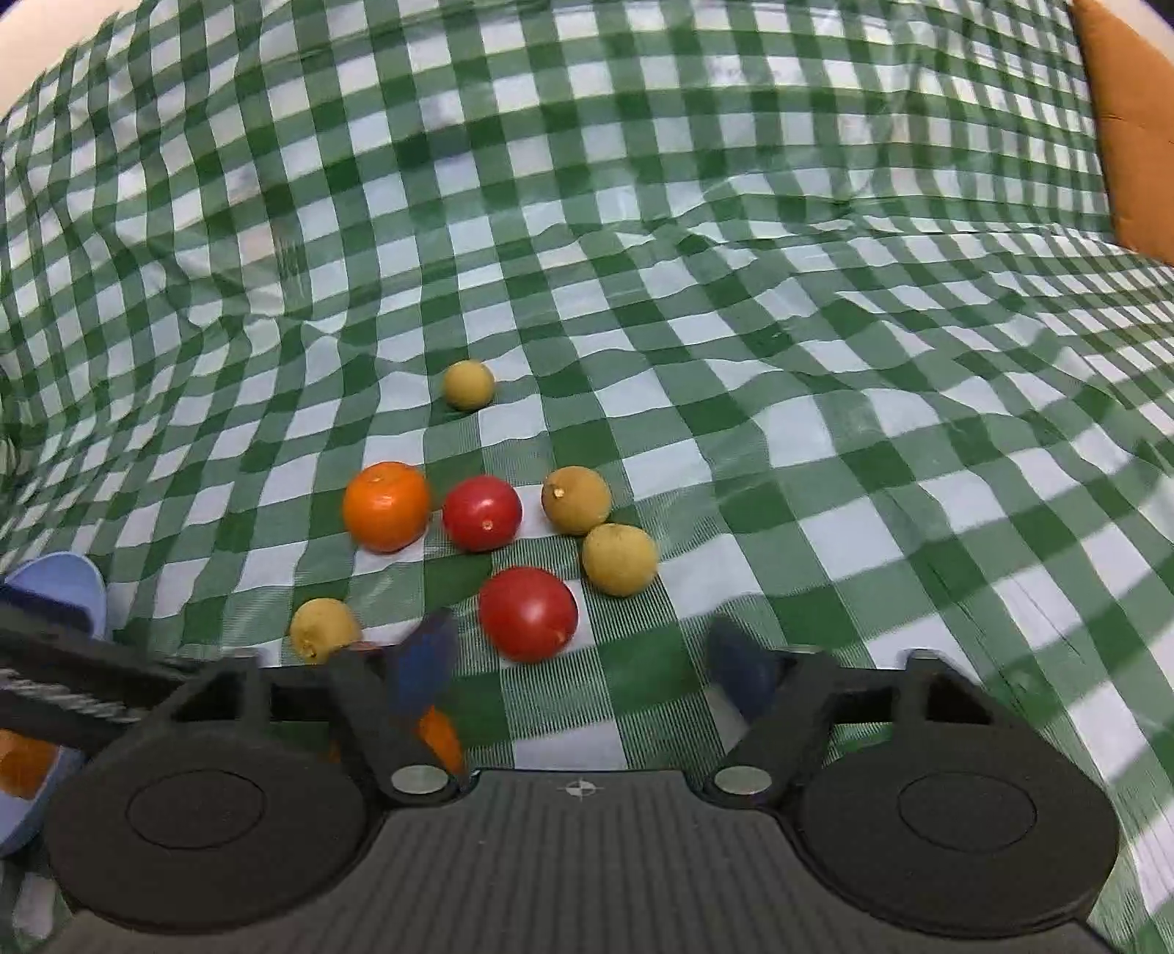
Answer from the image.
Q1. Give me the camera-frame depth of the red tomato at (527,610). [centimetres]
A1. The range from the camera to the red tomato at (527,610) is 16.4 cm.

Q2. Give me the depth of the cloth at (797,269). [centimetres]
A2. The range from the camera to the cloth at (797,269) is 33.7 cm.

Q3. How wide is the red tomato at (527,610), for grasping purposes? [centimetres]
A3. A grasp on the red tomato at (527,610) requires a jaw opening of about 3.0 cm.

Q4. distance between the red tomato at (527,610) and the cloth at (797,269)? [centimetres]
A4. A string stretched from the red tomato at (527,610) to the cloth at (797,269) would measure 30.5 cm.

